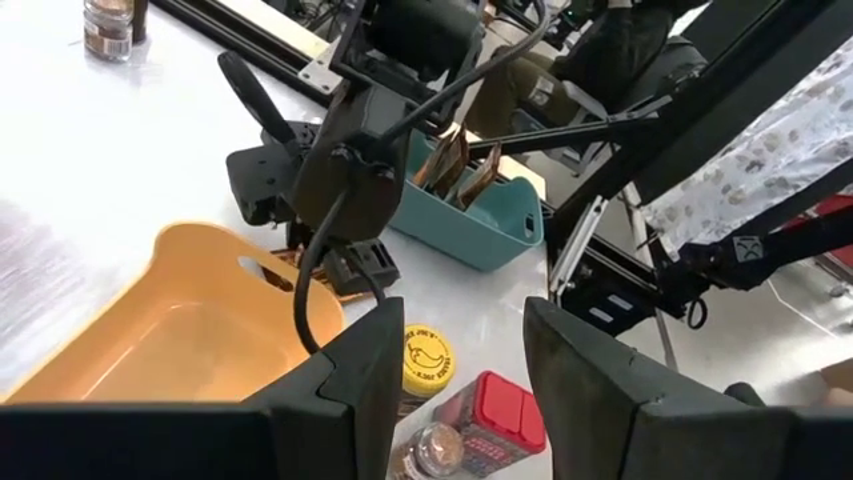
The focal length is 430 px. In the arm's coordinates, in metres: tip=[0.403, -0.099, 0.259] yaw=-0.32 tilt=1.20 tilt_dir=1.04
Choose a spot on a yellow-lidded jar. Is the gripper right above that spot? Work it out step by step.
Yellow-lidded jar: at (428, 352)
Where the gripper would land: below the image
Offset right in the image ≈ 0.074 m
Offset up in the image ≈ 0.098 m
Image right, in the arm's axes = (cos(yaw), sin(yaw)) = (cos(-0.32), sin(-0.32)) = (0.949, -0.315)
Image up, in the arm's axes = (-sin(yaw), cos(yaw)) = (0.315, 0.949)
Move = offset right · image right + offset up · image up = 0.074 · (0.949, -0.315) + 0.098 · (0.315, 0.949) = (0.101, 0.070) m
Target = tip + move = (0.403, -0.099) + (0.101, 0.070) = (0.504, -0.029) m
Distance to move = √(0.101² + 0.070²) = 0.123 m
Lined up (within 0.02 m)? 0.123 ≥ 0.02, so no
